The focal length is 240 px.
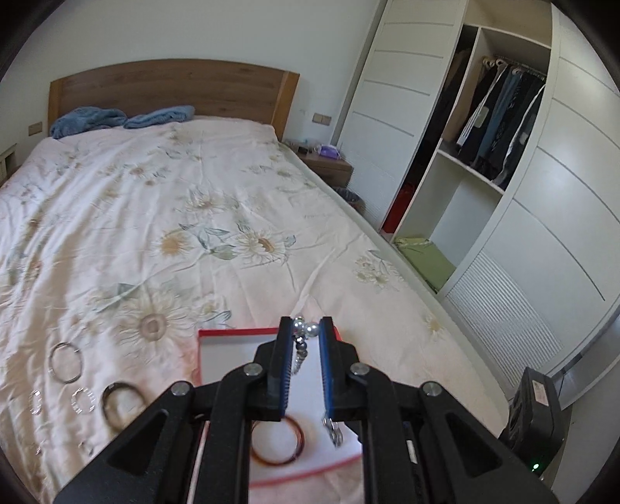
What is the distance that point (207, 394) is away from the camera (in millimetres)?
63

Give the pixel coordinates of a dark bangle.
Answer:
(119, 401)

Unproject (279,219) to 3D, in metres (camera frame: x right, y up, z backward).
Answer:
(-0.071, 0.108, -0.613)

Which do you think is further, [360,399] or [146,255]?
[146,255]

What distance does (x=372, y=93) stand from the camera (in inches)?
55.11

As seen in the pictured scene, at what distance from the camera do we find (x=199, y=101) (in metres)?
1.18

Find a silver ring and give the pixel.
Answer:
(65, 362)

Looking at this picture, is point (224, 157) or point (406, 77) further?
point (406, 77)

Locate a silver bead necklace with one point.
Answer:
(300,341)

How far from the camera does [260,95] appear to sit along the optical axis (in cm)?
133.6

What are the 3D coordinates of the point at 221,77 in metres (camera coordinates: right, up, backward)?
(-0.556, 1.197, -1.135)

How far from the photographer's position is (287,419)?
257 millimetres

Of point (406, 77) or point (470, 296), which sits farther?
point (406, 77)

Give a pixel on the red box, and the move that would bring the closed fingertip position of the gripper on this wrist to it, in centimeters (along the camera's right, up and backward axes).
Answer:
(232, 332), offset (-9.9, -6.0, -16.6)

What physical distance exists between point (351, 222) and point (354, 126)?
1.36 metres

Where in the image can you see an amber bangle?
(277,442)

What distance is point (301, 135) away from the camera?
69.33 inches

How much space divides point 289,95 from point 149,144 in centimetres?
107.5

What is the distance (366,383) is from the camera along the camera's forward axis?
0.220 feet

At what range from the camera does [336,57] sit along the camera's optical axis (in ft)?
4.39

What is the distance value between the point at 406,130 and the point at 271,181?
3.298 feet

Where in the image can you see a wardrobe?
(503, 154)

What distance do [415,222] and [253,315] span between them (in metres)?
1.50
